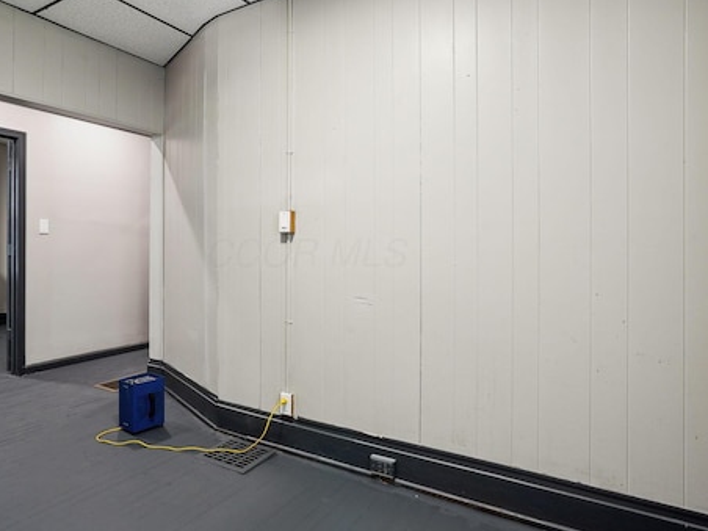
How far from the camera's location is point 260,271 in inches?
102

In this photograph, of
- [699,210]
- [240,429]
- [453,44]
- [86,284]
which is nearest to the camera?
[699,210]

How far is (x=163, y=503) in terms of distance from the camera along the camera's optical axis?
1.92 metres

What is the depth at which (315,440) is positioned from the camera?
2.40m

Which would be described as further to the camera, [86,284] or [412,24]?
[86,284]

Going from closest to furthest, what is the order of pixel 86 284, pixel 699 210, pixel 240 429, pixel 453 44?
1. pixel 699 210
2. pixel 453 44
3. pixel 240 429
4. pixel 86 284

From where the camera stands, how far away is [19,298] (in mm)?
3630

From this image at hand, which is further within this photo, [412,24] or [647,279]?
[412,24]

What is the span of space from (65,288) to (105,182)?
114 centimetres

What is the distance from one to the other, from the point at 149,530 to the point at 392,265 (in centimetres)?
150

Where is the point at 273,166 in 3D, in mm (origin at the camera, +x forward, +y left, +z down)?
(2515, 462, -558)

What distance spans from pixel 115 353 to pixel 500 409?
156 inches

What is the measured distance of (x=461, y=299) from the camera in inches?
81.4

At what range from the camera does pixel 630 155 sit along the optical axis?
1.77 metres

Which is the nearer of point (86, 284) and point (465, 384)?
point (465, 384)

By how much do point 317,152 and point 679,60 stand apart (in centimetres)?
150

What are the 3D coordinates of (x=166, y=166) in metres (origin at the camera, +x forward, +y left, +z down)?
(3.50, 1.51, -0.80)

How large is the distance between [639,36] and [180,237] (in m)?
2.82

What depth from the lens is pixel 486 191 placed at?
78.7 inches

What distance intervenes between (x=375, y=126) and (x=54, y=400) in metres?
2.93

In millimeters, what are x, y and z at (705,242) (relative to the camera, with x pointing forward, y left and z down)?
(1687, -1186, -84)

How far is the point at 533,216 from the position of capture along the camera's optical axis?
1926 millimetres

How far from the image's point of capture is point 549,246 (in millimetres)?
1905
